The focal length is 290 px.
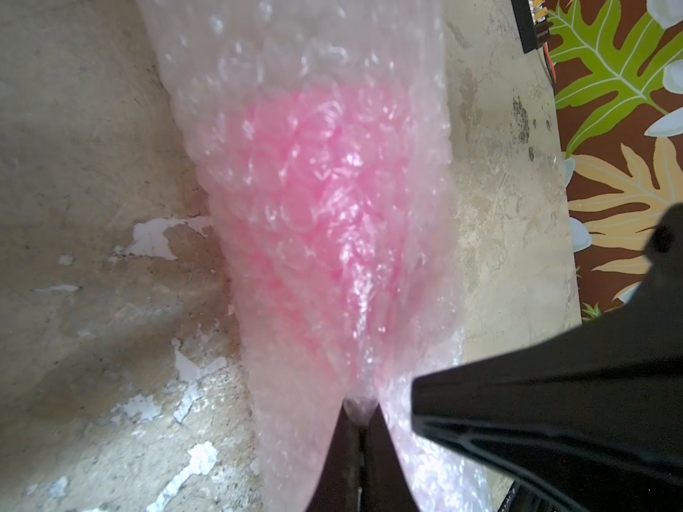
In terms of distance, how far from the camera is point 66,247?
0.360 feet

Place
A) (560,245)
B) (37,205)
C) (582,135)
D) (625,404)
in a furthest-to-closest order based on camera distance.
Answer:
(582,135) → (560,245) → (37,205) → (625,404)

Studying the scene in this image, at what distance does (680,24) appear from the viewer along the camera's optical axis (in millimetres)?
368

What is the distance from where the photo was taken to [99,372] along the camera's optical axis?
11.3 cm

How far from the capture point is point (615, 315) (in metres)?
0.064

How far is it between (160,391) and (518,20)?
525 mm

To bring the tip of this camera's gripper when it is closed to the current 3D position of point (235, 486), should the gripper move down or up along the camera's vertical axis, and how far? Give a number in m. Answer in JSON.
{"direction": "down", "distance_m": 0.052}

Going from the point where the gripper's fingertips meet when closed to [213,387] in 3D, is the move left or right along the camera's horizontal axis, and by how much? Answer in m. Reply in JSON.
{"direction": "left", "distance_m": 0.064}

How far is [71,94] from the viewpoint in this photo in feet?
0.366

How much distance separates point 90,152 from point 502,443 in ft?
0.543

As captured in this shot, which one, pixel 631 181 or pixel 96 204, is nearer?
pixel 96 204

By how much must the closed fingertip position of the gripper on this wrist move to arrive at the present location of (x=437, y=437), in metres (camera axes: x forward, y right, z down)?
(-0.018, 0.020, -0.003)

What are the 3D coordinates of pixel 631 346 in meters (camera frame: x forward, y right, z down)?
(0.058, 0.063, 0.018)

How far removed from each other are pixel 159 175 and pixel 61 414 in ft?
0.290

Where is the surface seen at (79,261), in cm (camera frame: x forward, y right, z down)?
(11.1, -9.5, 0.2)

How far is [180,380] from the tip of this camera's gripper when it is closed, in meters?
0.082

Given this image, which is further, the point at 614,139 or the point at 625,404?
the point at 614,139

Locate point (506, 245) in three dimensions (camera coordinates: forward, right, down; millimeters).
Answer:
(320, 191, -11)

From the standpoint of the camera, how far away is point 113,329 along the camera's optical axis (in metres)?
0.116

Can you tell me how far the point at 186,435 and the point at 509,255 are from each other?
33.7 cm

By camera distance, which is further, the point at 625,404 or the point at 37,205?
the point at 37,205

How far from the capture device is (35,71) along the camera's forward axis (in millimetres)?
107

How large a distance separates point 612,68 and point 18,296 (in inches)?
27.77

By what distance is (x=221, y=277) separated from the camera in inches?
5.48

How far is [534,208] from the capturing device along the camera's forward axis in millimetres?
375

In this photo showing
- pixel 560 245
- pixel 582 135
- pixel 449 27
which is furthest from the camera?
pixel 582 135

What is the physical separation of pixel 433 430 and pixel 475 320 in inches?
8.85
